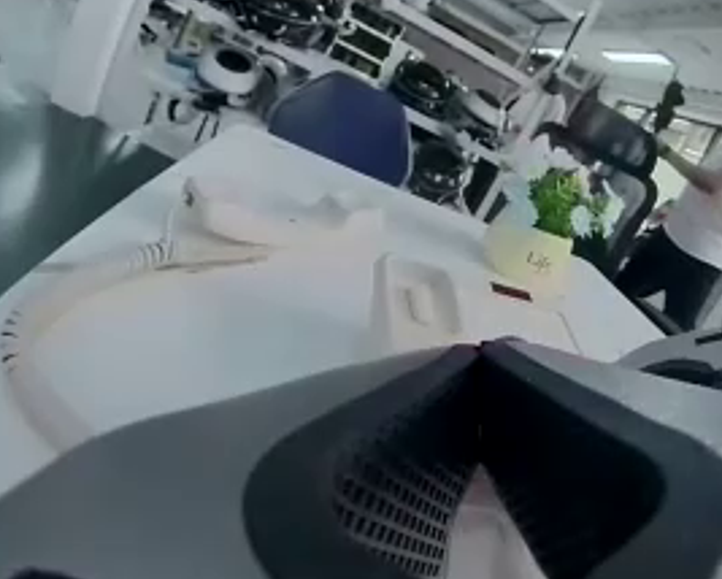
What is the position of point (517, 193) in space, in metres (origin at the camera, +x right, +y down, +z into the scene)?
(0.189, -0.111, 0.467)

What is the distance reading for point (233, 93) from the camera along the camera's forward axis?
5.986 feet

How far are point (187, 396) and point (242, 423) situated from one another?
0.520ft

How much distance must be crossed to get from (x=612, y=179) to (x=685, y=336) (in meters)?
1.22

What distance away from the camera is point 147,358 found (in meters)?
0.23

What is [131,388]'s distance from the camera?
0.22m

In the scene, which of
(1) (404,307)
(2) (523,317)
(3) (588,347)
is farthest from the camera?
(3) (588,347)

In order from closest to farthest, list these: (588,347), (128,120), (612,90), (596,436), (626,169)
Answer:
(596,436) → (588,347) → (626,169) → (128,120) → (612,90)

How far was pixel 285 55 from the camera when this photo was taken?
1.68 m

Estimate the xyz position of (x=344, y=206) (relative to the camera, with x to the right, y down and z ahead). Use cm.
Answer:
(-1.8, -8.0, 40.9)

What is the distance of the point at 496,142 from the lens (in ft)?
6.30

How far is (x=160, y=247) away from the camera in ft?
0.94

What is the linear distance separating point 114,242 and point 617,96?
5052 mm

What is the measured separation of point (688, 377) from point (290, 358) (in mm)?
227

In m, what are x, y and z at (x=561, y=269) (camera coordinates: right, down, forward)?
(0.279, -0.016, 0.545)

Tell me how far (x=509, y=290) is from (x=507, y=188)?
21.0 cm

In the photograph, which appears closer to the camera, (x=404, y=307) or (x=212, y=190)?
(x=404, y=307)

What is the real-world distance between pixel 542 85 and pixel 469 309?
188.1 centimetres

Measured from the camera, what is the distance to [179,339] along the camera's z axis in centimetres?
25.7

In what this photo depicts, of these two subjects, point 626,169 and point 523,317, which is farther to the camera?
point 626,169

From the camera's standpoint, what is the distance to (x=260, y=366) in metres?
0.27

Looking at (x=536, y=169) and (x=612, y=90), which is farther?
(x=612, y=90)

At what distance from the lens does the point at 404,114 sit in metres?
1.21
